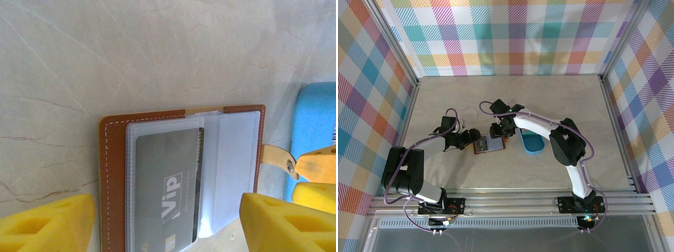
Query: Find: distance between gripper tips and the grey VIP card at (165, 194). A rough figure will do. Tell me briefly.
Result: roughly 3 cm
